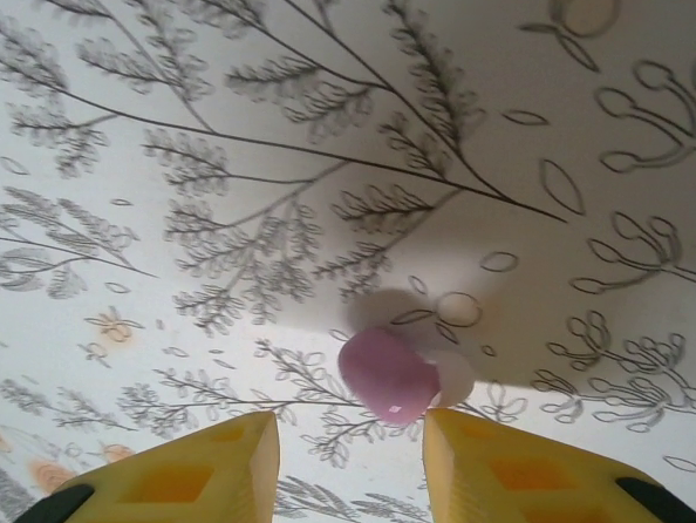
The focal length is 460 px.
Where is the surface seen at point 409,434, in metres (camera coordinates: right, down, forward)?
(0.016, 0.044, 0.116)

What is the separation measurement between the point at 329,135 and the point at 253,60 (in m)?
0.018

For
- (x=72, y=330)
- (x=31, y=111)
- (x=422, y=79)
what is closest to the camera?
(x=422, y=79)

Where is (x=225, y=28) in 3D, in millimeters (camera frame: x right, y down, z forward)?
(-21, -39, 76)

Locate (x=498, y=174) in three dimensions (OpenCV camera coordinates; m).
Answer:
(0.025, -0.015, 0.076)

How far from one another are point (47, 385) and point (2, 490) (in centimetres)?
12.0

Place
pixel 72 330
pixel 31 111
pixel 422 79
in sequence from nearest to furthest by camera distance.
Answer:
pixel 422 79
pixel 31 111
pixel 72 330

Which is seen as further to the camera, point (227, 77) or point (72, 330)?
point (72, 330)

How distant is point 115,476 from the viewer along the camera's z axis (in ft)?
0.217

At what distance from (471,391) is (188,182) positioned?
76mm

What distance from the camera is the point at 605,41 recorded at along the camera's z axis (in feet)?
0.204

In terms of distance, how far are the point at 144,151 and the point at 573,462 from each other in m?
0.096

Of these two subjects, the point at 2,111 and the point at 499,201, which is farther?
the point at 2,111

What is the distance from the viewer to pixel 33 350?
14.8cm

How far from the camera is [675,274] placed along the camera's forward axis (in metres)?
0.076

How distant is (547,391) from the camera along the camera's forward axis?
0.097 m

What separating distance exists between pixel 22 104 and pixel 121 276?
0.144 ft

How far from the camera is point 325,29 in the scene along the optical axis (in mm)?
72

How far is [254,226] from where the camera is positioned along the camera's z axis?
0.096 m

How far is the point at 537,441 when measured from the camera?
0.244ft

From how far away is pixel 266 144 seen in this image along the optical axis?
8.5cm

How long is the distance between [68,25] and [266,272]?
6.0 cm
